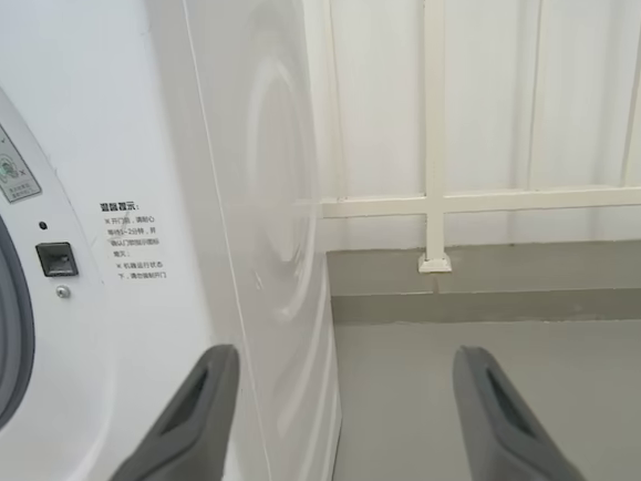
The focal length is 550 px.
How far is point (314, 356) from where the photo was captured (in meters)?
0.634

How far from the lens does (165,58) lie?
280mm

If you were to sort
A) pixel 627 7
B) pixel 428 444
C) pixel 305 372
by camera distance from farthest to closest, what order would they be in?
pixel 627 7 → pixel 428 444 → pixel 305 372

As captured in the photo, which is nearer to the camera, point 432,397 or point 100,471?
point 100,471

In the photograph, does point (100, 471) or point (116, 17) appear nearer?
point (116, 17)

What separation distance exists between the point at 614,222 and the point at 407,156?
51.7cm

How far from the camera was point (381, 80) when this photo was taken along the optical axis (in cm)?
114.8

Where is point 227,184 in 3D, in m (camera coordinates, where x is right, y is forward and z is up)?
(-0.063, 0.360, 0.036)

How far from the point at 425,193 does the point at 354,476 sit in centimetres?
60.4

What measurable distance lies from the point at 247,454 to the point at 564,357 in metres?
0.788

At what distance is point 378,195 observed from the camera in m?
1.231

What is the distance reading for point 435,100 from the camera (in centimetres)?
104.5

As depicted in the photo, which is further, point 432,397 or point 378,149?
point 378,149

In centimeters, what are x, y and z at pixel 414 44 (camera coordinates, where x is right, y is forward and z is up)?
(18.7, 111.6, 39.5)

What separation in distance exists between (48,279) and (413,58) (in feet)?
3.109

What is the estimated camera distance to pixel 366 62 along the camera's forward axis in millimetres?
1139

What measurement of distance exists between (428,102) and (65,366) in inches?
33.68

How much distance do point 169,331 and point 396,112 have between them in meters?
0.940

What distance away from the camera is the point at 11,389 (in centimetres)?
38.1

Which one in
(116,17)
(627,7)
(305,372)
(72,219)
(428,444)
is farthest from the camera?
(627,7)

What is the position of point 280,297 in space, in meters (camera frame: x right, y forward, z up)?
(-0.038, 0.485, -0.052)

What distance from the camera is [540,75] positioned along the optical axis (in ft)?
3.617

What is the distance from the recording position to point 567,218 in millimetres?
1263
